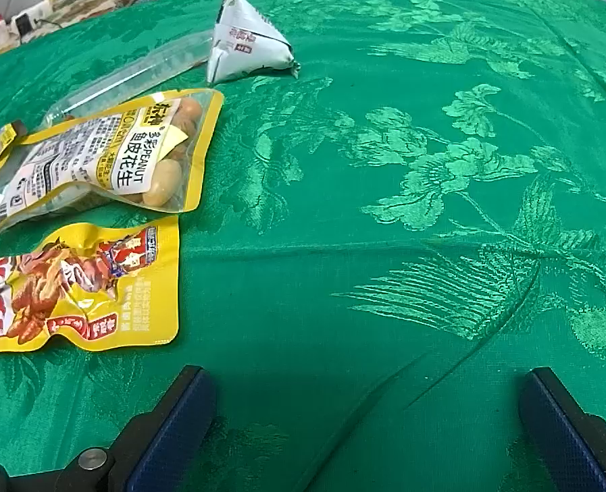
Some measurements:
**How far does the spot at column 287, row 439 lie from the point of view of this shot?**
The estimated depth of the spot at column 287, row 439 from the camera is 10.7cm.

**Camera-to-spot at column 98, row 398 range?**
The camera depth at the spot at column 98, row 398 is 12.1cm.

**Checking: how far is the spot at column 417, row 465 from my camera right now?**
The camera sees the spot at column 417, row 465 at a depth of 9.7cm.

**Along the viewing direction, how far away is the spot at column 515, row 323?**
The depth of the spot at column 515, row 323 is 11.7cm.

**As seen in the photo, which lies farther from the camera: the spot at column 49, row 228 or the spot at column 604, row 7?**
In terms of distance to the camera, between the spot at column 49, row 228 and the spot at column 604, row 7 the larger belongs to the spot at column 604, row 7.

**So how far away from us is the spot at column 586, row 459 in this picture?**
Relative to the camera, the spot at column 586, row 459 sits at a depth of 6.1cm.

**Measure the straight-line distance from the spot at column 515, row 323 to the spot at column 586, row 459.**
The vector from the spot at column 515, row 323 to the spot at column 586, row 459 has a length of 6.1cm.

